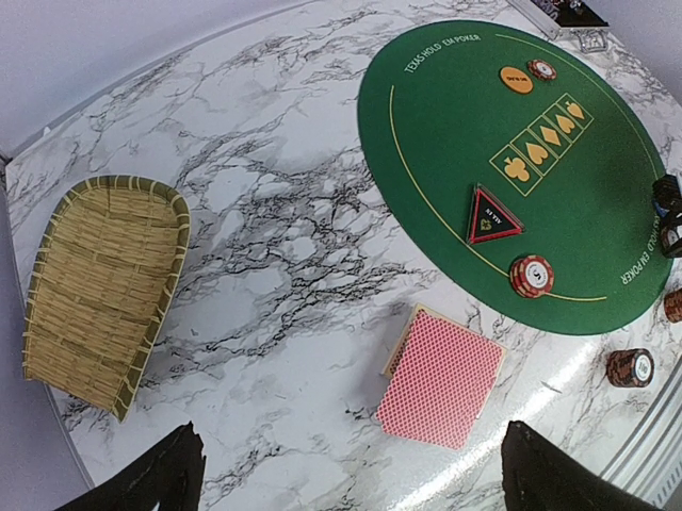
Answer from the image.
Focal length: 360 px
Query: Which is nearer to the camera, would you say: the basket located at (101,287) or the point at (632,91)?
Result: The basket located at (101,287)
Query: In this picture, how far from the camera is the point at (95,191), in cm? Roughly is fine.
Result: About 29 centimeters
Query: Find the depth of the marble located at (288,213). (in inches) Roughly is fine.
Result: About 13 inches
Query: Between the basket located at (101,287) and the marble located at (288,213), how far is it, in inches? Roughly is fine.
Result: About 8 inches
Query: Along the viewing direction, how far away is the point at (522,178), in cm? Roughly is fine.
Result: About 36 centimeters
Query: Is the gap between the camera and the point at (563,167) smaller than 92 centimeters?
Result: Yes
